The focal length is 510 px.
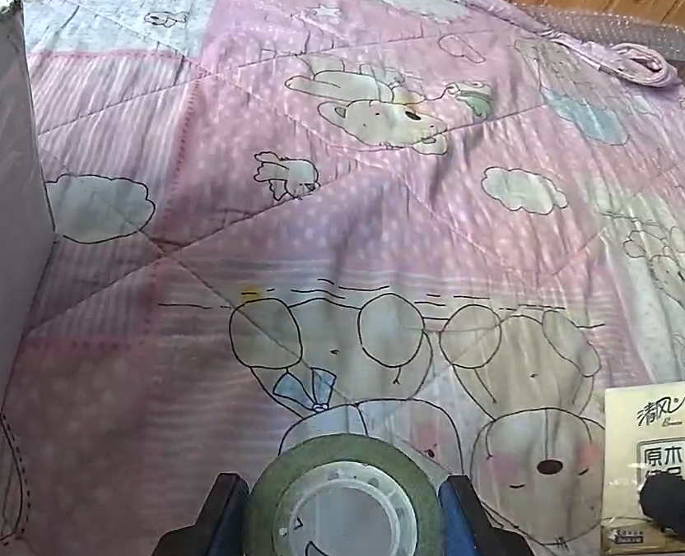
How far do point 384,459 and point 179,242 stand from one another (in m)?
0.149

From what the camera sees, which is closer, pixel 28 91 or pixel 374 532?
pixel 28 91

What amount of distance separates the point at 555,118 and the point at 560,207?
134 mm

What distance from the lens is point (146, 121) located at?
26.7cm

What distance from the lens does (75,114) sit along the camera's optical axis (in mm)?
257

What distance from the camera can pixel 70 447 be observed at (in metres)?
0.158

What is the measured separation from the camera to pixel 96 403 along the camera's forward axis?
0.171m

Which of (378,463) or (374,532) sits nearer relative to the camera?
(378,463)

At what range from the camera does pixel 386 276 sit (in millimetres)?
245

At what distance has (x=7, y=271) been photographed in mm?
152

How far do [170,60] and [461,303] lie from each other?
24.5cm

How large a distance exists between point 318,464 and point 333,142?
22.0 centimetres

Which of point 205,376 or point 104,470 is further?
point 205,376

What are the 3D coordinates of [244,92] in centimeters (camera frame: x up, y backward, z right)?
(11.9, -30.3, -6.1)

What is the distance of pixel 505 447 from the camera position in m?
0.208

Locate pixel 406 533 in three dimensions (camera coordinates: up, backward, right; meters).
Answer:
(-0.060, -0.108, 0.015)

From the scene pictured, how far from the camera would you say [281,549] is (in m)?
0.104

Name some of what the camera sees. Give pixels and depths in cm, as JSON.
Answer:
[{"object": "pink cartoon-print quilt", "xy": [342, 145], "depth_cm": 29.6}]
